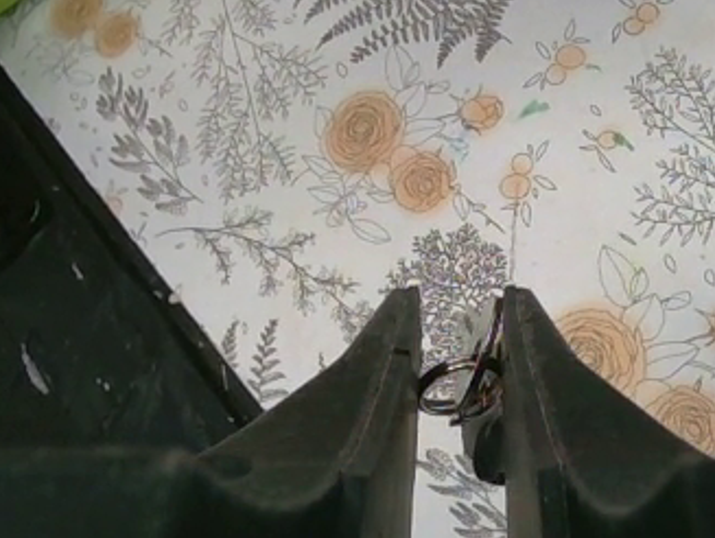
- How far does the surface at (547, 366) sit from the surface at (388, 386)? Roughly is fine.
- Measured point to point, the surface at (388, 386) and the surface at (547, 366) are 2 cm apart.
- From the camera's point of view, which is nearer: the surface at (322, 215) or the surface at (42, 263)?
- In the depth comparison of the surface at (322, 215) and the surface at (42, 263), the closer one is the surface at (322, 215).
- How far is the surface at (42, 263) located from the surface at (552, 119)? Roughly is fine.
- The Euclidean distance from the surface at (42, 263) to the surface at (552, 119) measures 27 cm.
